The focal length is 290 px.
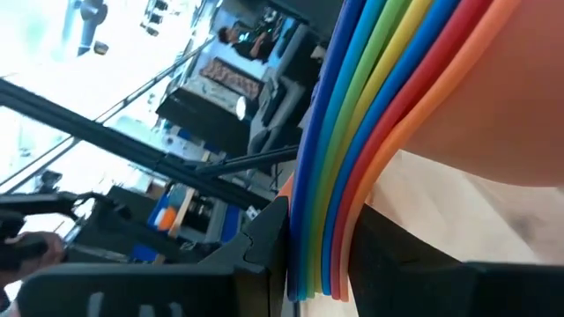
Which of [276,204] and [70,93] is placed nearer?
[276,204]

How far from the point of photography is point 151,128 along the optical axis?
4.175m

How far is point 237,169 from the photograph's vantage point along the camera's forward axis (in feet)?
1.797

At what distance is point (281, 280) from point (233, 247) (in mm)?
26

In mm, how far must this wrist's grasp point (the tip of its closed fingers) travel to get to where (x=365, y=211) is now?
25

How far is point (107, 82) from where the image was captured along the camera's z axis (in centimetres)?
392.9

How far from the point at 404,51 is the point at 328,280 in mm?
68

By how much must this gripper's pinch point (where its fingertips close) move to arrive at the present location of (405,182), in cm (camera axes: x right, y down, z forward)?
(14.8, 1.0, 26.6)

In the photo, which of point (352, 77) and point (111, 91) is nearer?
point (352, 77)

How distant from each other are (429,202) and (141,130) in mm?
4382

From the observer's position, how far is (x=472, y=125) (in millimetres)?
83

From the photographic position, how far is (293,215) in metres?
0.083

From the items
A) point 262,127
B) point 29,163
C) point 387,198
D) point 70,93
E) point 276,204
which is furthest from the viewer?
point 70,93

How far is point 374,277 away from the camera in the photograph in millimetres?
71

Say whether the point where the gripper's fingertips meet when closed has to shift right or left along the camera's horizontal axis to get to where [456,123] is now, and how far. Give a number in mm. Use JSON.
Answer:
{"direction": "right", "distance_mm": 38}

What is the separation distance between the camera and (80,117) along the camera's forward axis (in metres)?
0.503

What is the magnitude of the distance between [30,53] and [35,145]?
3.436 feet

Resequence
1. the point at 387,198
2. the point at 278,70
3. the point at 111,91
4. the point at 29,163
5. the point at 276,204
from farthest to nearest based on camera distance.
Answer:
the point at 111,91
the point at 29,163
the point at 278,70
the point at 387,198
the point at 276,204

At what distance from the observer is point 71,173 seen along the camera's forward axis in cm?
319.5

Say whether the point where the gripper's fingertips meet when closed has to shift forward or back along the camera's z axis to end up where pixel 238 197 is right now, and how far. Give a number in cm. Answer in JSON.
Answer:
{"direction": "forward", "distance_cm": 47.7}

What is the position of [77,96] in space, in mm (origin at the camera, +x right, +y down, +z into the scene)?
(-2660, -832, 3621)

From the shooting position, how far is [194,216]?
2.712 m

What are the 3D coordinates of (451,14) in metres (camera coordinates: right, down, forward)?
(0.033, -0.029, 0.056)

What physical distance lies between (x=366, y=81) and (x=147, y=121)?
460.8 centimetres

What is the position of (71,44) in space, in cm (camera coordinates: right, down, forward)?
(-271.9, -148.7, 359.2)

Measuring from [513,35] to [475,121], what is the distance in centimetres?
2.4

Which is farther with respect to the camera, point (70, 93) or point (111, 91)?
point (111, 91)
